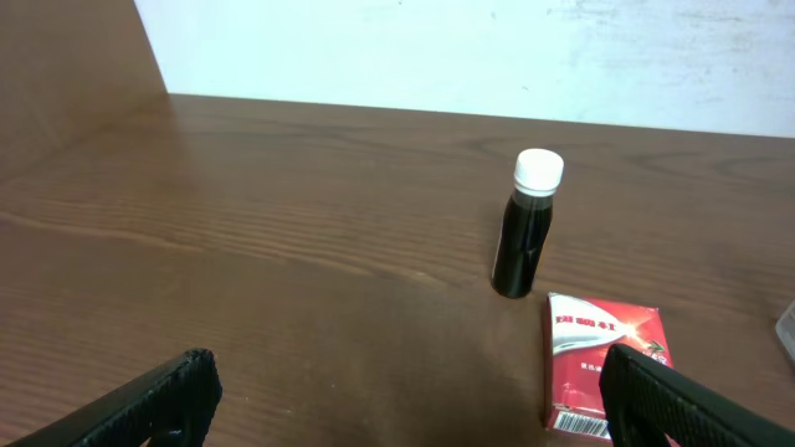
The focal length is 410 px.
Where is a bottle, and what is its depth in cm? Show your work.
Pixel: (539, 163)
Endpoints: (503, 218), (548, 228)
Size in pixels = sqrt((548 - 503)^2 + (228 - 218)^2) = 46 px
True size ≈ 3.1 cm
Depth = focal length * true size / size in pixels = 410 * 3.1 / 46 = 27.6 cm
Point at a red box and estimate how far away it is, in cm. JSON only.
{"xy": [589, 323], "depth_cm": 25.7}
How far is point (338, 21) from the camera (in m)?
0.55
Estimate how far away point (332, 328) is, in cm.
29.5
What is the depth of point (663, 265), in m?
0.34
